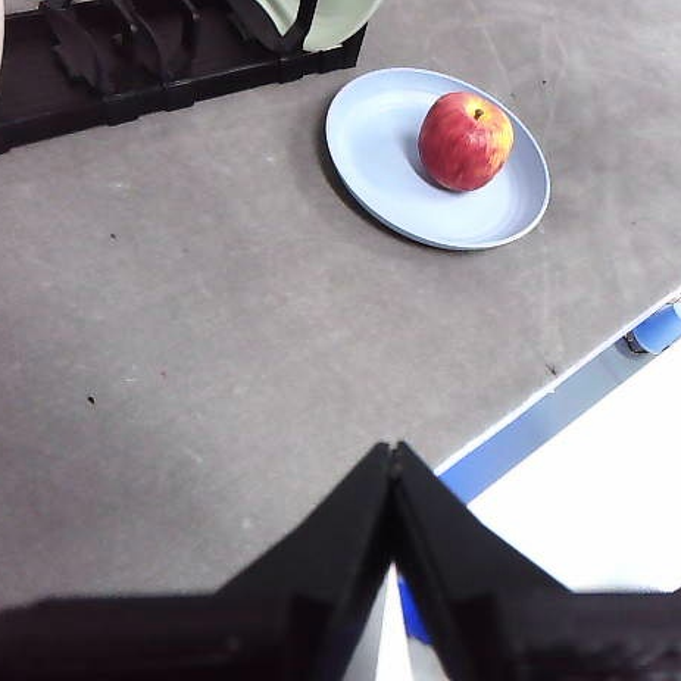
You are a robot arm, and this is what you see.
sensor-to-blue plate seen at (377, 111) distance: 58.1 centimeters.
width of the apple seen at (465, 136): 7.3 centimeters.
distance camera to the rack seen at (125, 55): 51.1 centimeters.
